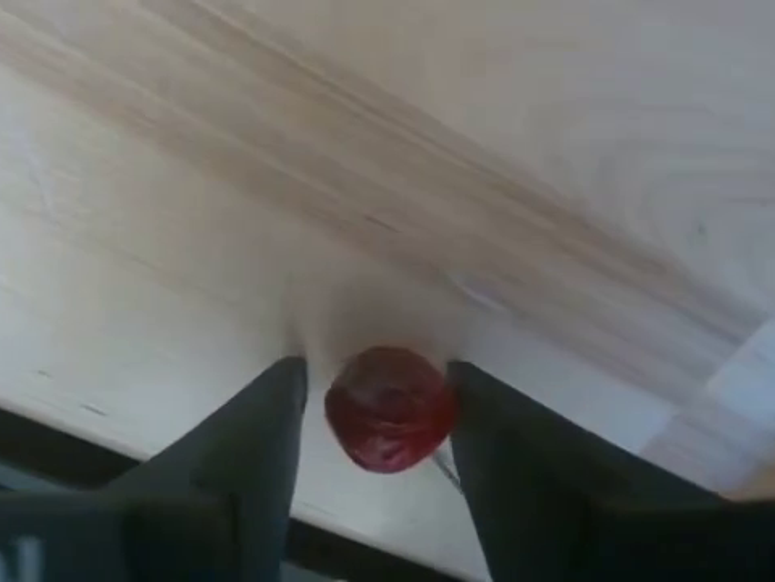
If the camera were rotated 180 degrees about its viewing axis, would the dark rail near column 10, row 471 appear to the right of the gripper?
yes
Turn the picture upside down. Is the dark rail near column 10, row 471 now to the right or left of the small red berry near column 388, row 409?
right
